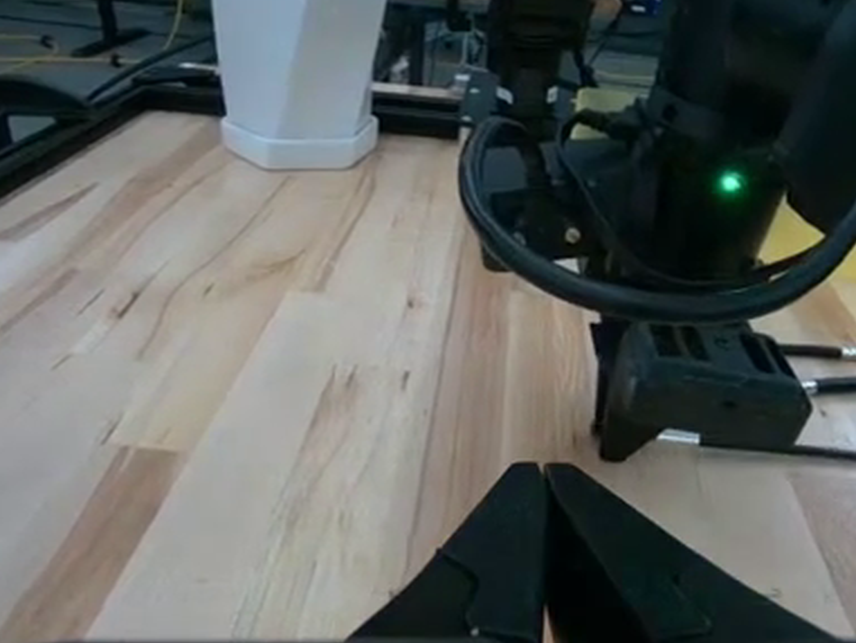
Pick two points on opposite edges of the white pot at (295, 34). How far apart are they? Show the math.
Real size ≈ 11.5 cm
Opposite edges: (221, 63), (369, 73)
Size in the image = sqrt((369 - 221)^2 + (73 - 63)^2) = 148 px
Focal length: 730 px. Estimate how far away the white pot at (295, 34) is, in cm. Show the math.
Depth = focal length * real size / size in the image = 730 * 11.5 / 148 = 56.7 cm
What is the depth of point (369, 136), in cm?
63.2
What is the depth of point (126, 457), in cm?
30.6
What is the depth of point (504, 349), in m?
0.400
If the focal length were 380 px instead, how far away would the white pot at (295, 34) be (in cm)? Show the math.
Depth = focal length * real size / size in the image = 380 * 11.5 / 148 = 29.5 cm
